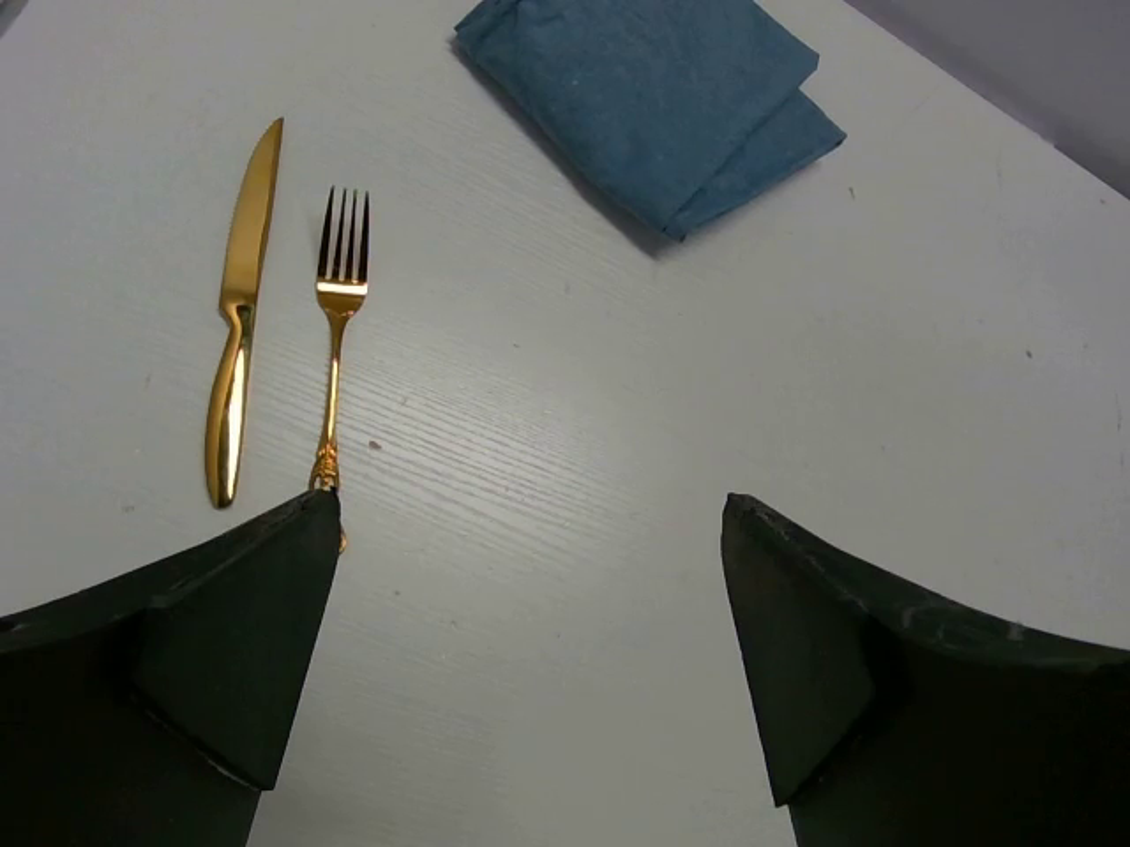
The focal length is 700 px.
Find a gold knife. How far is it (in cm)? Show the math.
Location: (235, 318)
Opposite edges: (214, 505), (261, 134)
Size in the image = sqrt((261 - 214)^2 + (505 - 134)^2) = 374 px
Actual size ≈ 20.4 cm
Distance from the camera = focal length * actual size / size in the image = 700 * 20.4 / 374 = 38.2 cm
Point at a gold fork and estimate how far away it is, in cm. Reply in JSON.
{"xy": [336, 336], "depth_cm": 37.6}
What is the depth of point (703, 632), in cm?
42.0
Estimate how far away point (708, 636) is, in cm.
42.1
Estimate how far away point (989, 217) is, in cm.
57.6
